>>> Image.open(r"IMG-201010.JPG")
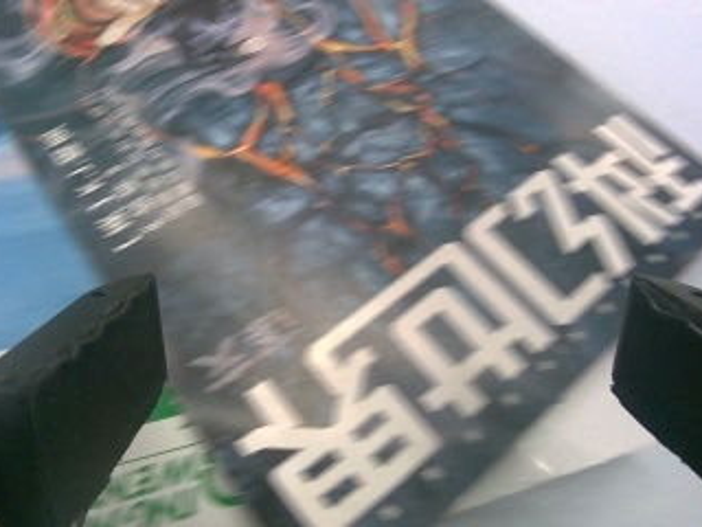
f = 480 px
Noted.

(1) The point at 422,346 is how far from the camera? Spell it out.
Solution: thirteen centimetres
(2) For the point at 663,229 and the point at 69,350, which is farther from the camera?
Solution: the point at 663,229
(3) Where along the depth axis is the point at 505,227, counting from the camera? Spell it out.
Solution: fifteen centimetres
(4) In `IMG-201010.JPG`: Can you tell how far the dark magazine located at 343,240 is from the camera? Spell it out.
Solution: fifteen centimetres
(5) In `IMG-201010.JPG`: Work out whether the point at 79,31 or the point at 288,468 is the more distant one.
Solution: the point at 79,31
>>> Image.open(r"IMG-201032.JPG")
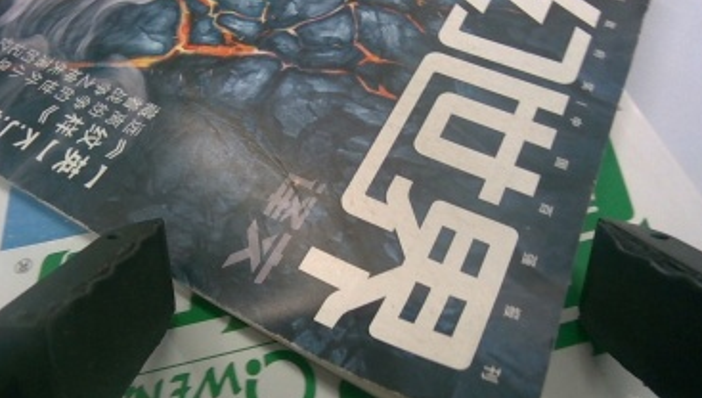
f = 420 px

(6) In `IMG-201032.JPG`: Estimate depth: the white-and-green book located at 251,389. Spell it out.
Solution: nine centimetres
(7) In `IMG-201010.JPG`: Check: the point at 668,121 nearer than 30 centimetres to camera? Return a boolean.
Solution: true
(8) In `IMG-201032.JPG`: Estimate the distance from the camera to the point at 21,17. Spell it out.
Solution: twelve centimetres
